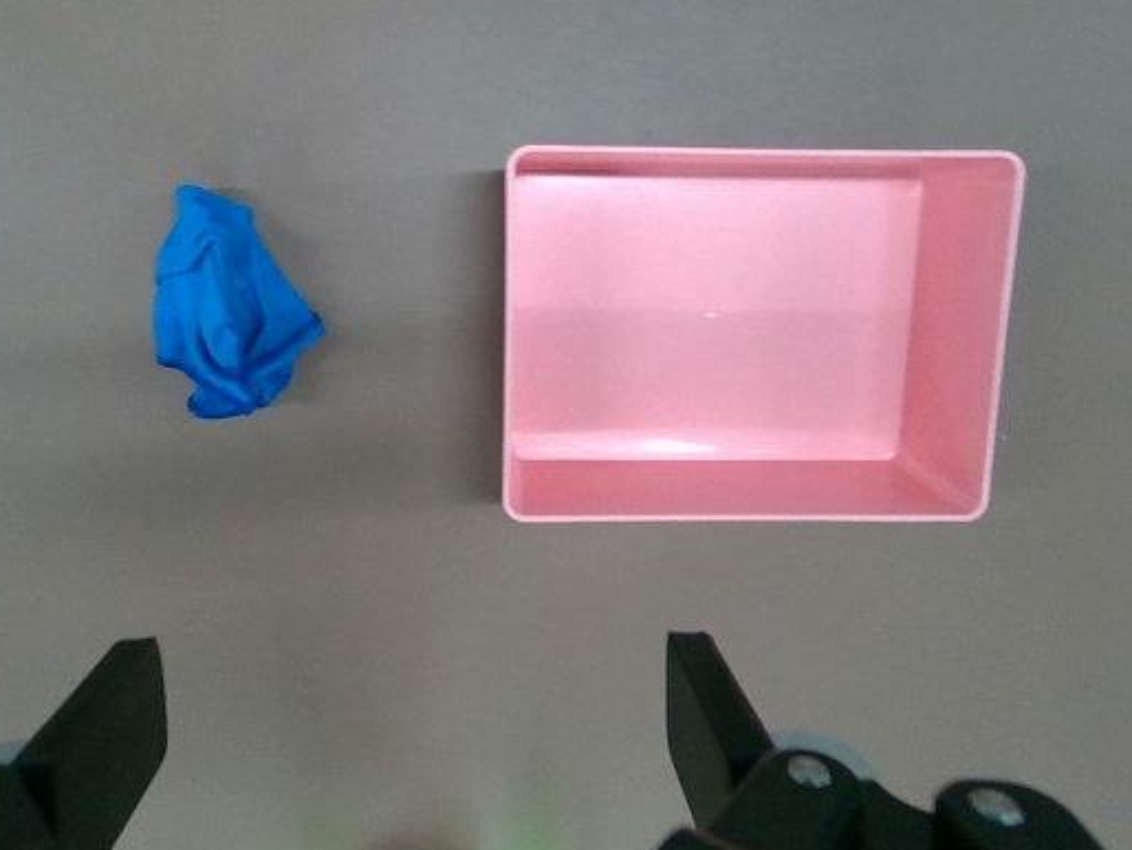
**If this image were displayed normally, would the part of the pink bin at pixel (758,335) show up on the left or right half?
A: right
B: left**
A: right

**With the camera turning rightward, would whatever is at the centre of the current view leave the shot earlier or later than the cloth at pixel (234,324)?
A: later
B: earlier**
A: later

